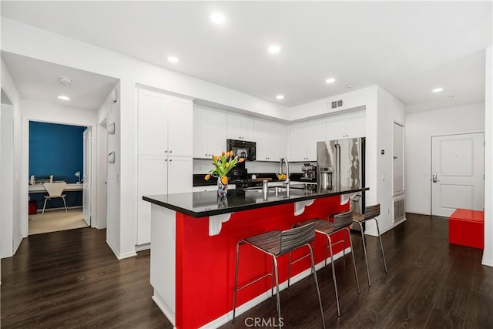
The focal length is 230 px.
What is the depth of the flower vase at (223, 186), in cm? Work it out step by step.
Endpoints: (222, 176), (222, 198)
Actual size ~ 19.6 cm
Size in pixels = 198 - 176 = 22 px
Distance from the camera = focal length * actual size / size in pixels = 230 * 19.6 / 22 = 204.9 cm
